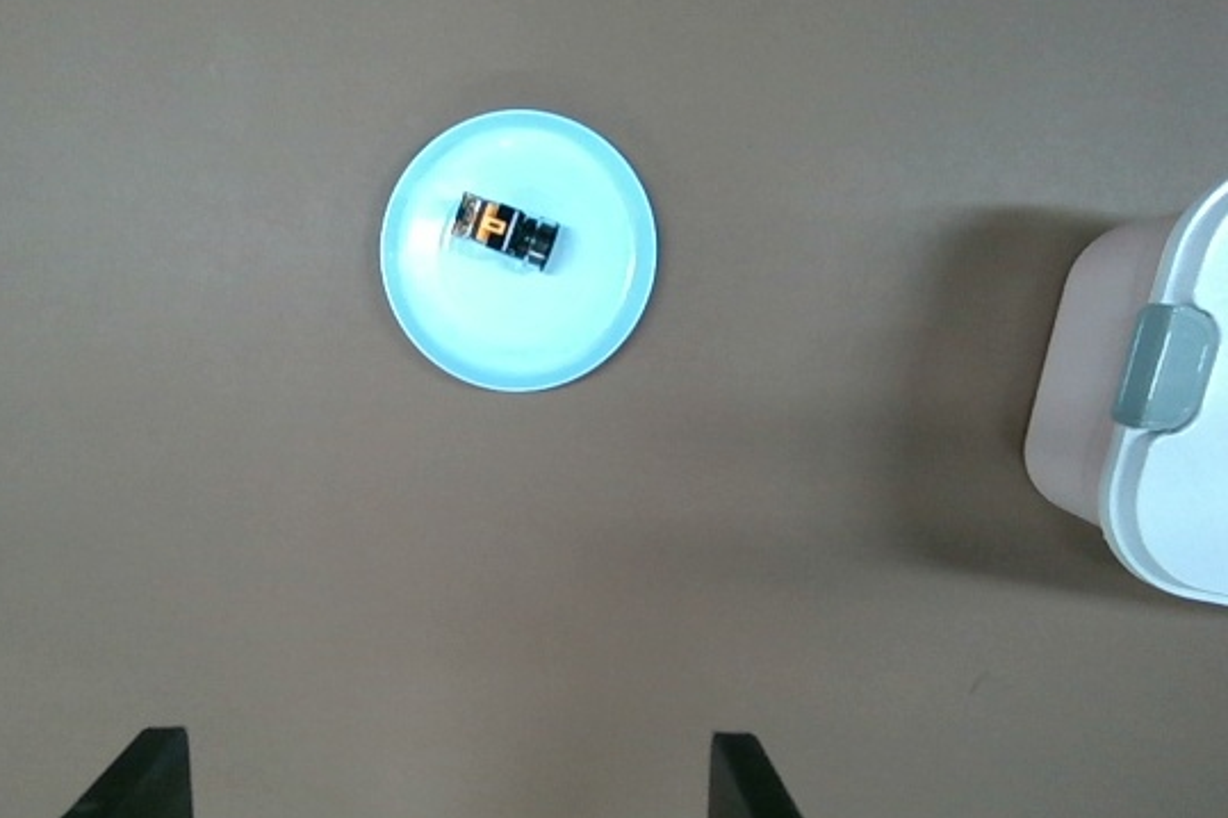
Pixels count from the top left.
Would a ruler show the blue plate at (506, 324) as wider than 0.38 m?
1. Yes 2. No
2
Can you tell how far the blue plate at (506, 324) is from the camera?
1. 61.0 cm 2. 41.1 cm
1
